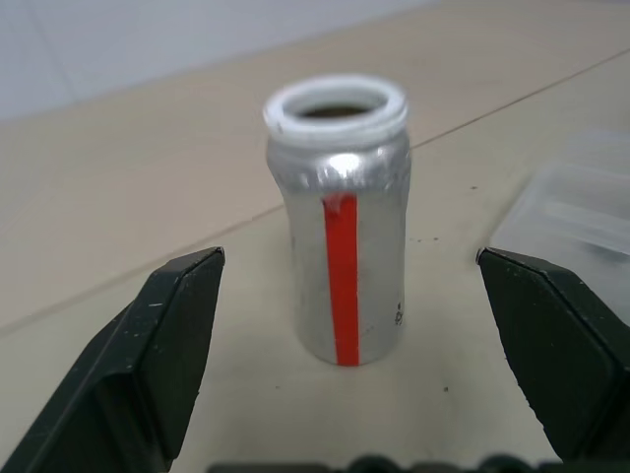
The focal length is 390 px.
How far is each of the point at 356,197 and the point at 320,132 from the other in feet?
0.07

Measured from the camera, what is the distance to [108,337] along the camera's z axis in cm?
6.3

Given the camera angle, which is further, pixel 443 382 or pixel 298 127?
pixel 443 382

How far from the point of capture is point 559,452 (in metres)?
0.07

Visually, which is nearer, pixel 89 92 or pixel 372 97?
pixel 372 97

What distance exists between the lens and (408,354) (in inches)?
6.55

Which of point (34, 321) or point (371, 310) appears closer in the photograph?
point (371, 310)

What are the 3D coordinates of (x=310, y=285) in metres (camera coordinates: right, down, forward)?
(-0.002, 0.017, 0.141)

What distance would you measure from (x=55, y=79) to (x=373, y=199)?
0.51 meters

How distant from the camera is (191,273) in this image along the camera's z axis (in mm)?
79

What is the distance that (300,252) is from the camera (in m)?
0.13

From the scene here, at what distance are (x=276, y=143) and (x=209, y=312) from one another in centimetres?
5.4

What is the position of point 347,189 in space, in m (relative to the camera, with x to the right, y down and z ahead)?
(0.009, -0.014, 0.110)

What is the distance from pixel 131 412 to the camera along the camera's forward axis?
61mm

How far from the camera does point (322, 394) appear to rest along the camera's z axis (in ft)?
0.52

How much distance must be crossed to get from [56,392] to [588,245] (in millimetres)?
232

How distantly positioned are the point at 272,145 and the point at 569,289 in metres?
0.08

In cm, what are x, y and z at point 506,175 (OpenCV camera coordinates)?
(12.8, -4.1, 26.0)

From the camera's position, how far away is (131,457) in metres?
0.06

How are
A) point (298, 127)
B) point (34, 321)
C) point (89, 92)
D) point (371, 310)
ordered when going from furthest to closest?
point (89, 92)
point (34, 321)
point (371, 310)
point (298, 127)

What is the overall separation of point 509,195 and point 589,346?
0.20 m

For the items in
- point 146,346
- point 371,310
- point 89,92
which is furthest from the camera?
point 89,92

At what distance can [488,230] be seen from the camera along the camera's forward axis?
21.9cm
